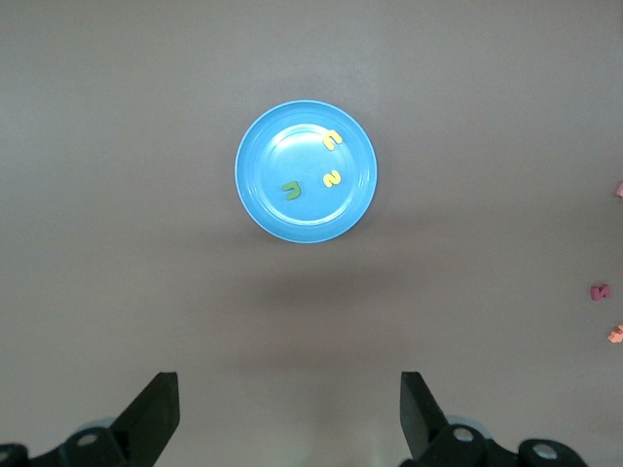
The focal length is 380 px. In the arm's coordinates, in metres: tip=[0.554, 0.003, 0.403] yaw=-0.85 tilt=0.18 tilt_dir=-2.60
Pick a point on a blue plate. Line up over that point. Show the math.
Blue plate: pixel (293, 214)
Going straight down, the gripper lands at: (315, 209)
Error right in the image ≈ -0.033 m
Error up in the image ≈ -0.007 m
Image right, in the arm's axes = (cos(yaw), sin(yaw)) = (cos(-0.85), sin(-0.85)) = (0.660, -0.751)
Image up, in the arm's axes = (-sin(yaw), cos(yaw)) = (0.751, 0.660)
Move = error right × image right + error up × image up = -0.033 × (0.660, -0.751) + (-0.007) × (0.751, 0.660) = (-0.027, 0.020) m
New position = tip + move = (0.554, 0.003) + (-0.027, 0.020) = (0.527, 0.023) m
Length of the move = √((-0.027)² + 0.020²) = 0.034 m
Already lined up (within 0.02 m)? 0.034 ≥ 0.02, so no
